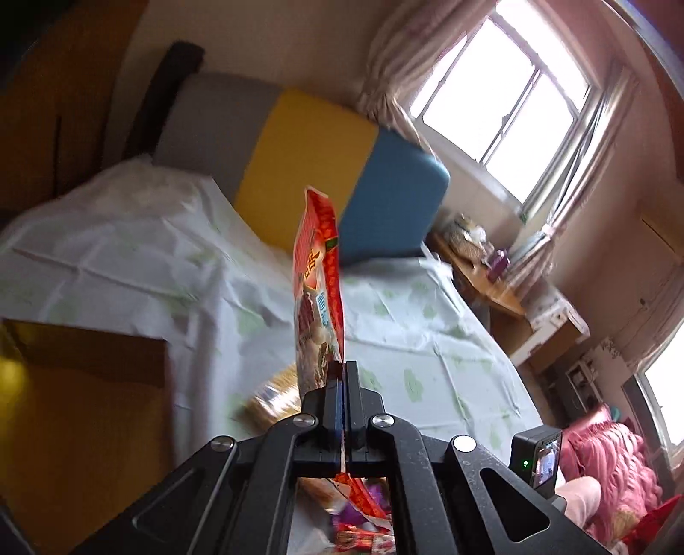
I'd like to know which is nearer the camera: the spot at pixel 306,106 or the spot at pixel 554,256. the spot at pixel 306,106
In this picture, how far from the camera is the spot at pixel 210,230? 538 mm
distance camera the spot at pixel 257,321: 385 mm
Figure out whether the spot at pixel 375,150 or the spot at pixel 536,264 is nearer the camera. the spot at pixel 375,150
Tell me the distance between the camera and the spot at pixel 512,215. 1393 mm
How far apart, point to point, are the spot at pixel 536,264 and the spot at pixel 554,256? 297 mm
